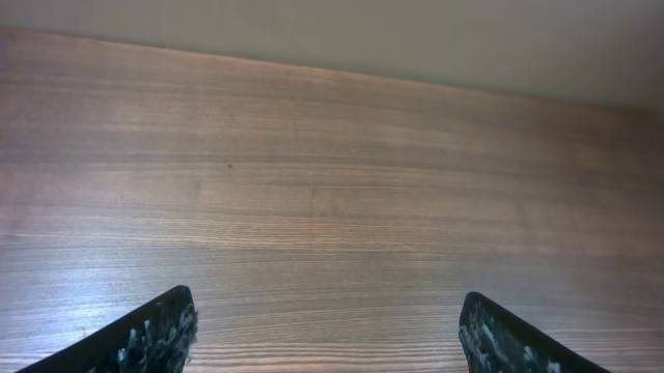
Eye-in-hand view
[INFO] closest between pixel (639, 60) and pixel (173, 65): Pixel (173, 65).
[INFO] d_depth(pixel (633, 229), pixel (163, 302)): 0.55 metres.
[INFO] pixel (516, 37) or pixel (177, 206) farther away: Pixel (516, 37).
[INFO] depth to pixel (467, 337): 0.10 metres.
